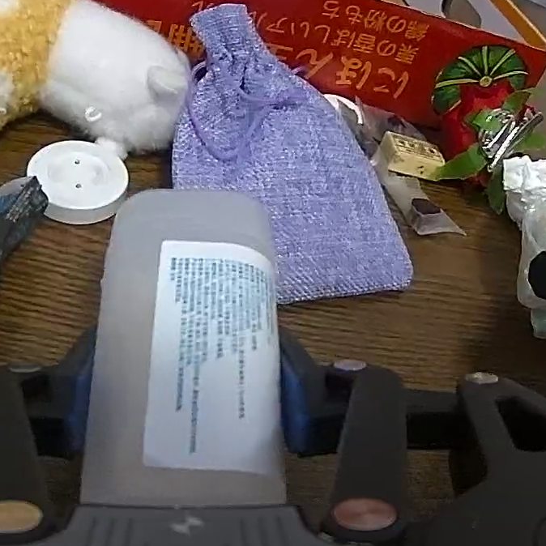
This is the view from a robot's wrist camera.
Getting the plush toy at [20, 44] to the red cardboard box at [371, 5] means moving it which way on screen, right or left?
Right.
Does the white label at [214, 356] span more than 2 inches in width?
No.
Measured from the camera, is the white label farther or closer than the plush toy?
Closer.
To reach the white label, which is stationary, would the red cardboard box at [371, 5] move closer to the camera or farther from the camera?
Closer.
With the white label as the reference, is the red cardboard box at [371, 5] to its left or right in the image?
Right.
